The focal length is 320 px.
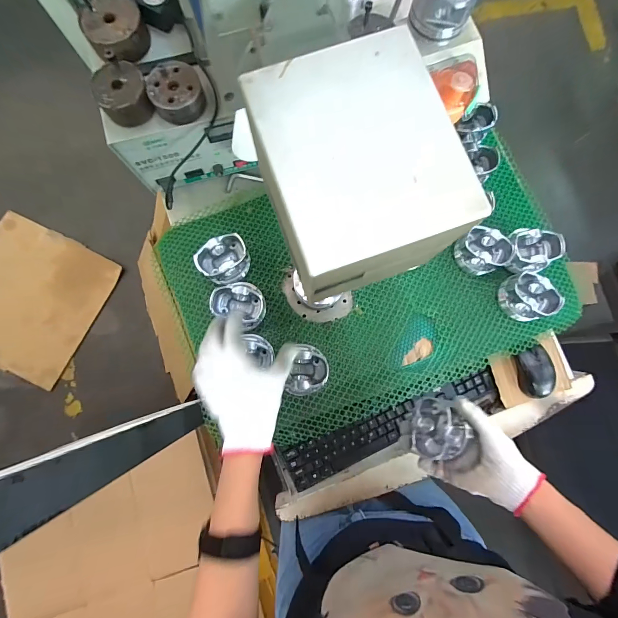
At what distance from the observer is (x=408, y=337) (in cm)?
54.1

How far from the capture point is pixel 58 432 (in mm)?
1235

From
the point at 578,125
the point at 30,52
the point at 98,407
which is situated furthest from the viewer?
the point at 30,52

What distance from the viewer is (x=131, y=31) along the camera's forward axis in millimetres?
434

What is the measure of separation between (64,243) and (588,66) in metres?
2.374

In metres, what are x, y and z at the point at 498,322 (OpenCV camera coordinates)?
(0.332, 0.023, 0.557)

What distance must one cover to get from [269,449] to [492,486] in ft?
0.946

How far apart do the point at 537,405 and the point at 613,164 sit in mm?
1477

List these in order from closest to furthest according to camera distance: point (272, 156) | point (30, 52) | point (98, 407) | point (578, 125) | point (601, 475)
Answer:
point (272, 156)
point (601, 475)
point (98, 407)
point (578, 125)
point (30, 52)

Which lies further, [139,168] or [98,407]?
[98,407]

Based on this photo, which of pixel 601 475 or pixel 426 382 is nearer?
pixel 426 382

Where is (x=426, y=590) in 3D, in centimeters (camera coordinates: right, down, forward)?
(8.2, 19.8, 22.4)

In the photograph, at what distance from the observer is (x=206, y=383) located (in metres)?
0.387

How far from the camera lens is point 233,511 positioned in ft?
1.075

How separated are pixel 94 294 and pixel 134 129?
1.088 m

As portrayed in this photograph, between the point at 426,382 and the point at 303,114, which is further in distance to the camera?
the point at 426,382

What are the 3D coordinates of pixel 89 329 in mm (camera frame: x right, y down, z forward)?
(-914, 86, 1328)

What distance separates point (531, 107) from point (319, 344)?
186.6 cm

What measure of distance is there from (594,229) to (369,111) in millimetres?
1920

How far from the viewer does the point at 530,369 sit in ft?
1.917

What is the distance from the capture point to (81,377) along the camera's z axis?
50.48 inches

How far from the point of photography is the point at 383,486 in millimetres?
584

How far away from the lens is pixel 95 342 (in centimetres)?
131.9
